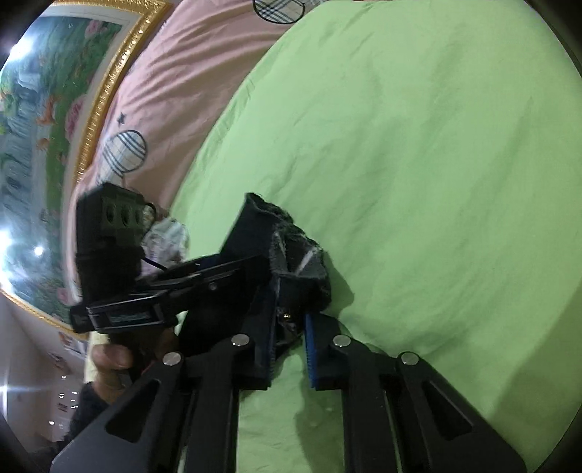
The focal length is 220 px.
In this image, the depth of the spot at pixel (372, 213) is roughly 110 millimetres.
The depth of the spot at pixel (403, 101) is 108 millimetres.
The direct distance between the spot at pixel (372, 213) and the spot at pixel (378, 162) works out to 32 millimetres.
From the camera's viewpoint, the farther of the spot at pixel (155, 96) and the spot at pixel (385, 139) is the spot at pixel (155, 96).
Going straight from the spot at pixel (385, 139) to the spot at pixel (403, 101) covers 33 millimetres.
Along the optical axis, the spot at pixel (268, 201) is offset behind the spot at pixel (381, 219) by 97 millimetres.
